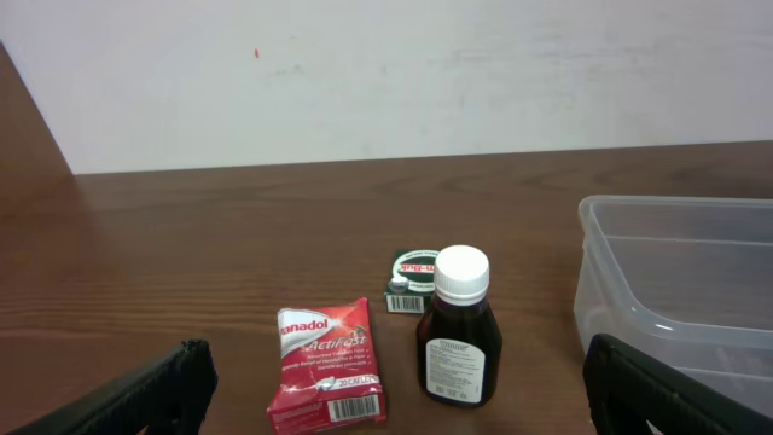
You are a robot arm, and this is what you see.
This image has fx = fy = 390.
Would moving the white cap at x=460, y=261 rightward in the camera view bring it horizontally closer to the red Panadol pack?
no
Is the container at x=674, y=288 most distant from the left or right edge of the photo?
left
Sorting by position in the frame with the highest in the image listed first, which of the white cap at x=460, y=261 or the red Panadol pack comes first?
the white cap
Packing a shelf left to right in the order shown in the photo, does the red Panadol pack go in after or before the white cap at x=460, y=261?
before
